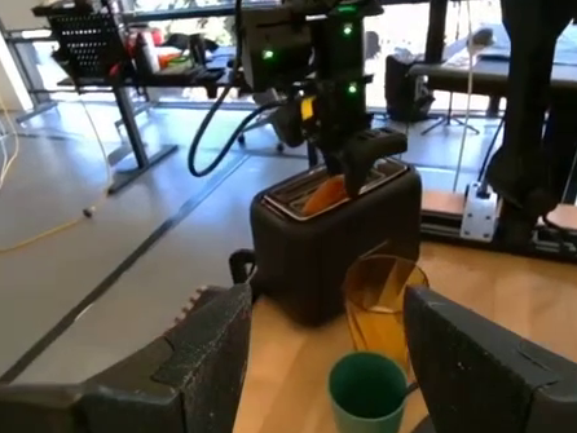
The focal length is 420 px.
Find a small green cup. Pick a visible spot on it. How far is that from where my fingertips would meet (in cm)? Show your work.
Where the fingertips would meet: at (326, 299), depth ≈ 11.0 cm
Small green cup: at (368, 378), depth ≈ 43.7 cm
Ahead = object depth - fingertip depth = 43.7 - 11.0 = 32.7 cm
Right of the fingertips ≈ 7.4 cm
Down from the fingertips ≈ 13.9 cm
Total distance = √(ahead² + right² + down²) = √(32.7² + 7.4² + 13.9²) = 36.3 cm
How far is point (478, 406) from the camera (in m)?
0.072
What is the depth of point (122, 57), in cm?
215.8
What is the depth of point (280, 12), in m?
0.405
